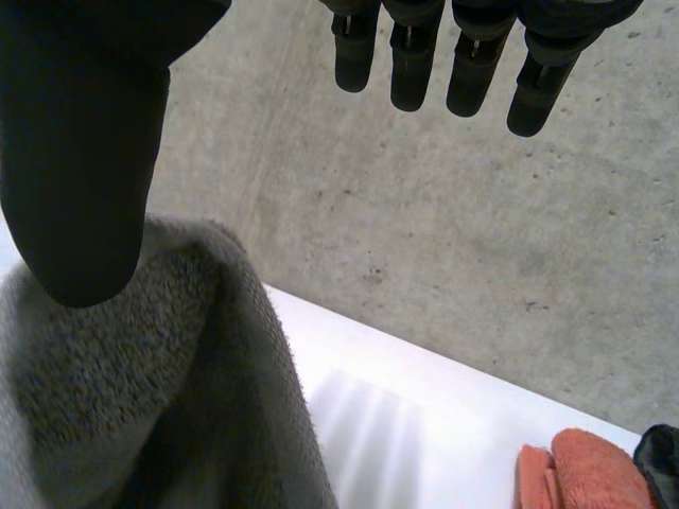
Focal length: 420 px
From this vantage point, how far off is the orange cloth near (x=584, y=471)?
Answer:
Roughly 26.8 cm.
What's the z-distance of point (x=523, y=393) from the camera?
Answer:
About 52.7 cm.
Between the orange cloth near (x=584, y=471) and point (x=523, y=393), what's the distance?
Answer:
I'd say 27.4 cm.
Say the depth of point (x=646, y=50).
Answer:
I'd say 47.6 cm.
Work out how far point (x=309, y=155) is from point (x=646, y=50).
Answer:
approx 42.1 cm
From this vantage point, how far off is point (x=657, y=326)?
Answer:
Point (x=657, y=326) sits about 50.3 cm away.
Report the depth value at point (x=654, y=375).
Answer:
Estimated at 51.0 cm.
